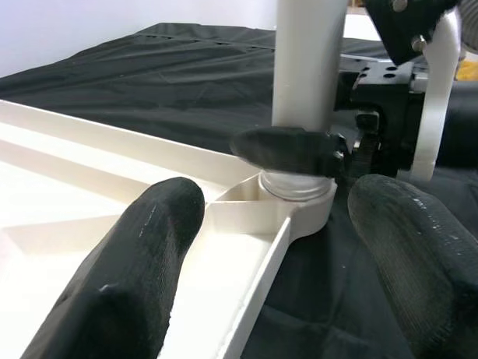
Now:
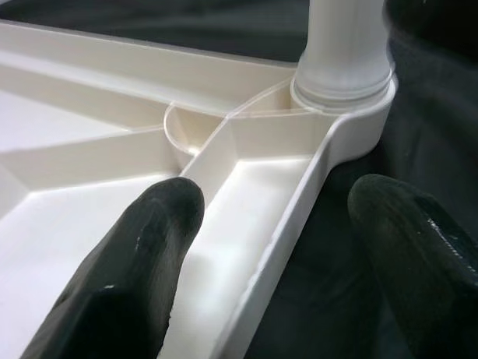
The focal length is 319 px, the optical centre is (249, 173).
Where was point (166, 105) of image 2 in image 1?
hidden
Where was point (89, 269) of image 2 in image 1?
on the gripper
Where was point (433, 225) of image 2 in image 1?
on the gripper
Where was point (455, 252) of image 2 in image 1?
on the gripper
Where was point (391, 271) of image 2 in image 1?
on the gripper
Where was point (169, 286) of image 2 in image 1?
on the gripper
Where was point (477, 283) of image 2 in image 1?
on the gripper
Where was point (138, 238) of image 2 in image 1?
on the gripper
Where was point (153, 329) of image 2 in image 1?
on the gripper
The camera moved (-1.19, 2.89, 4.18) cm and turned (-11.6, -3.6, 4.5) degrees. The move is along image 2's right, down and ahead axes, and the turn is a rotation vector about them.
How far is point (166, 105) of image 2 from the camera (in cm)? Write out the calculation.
Same point in image 1: hidden, so can't triangulate
Depth by eye ≈ 20.4 cm
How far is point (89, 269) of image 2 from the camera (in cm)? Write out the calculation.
Same point in image 1: it moves with the camera, so can't triangulate
Depth by eye ≈ 5.9 cm
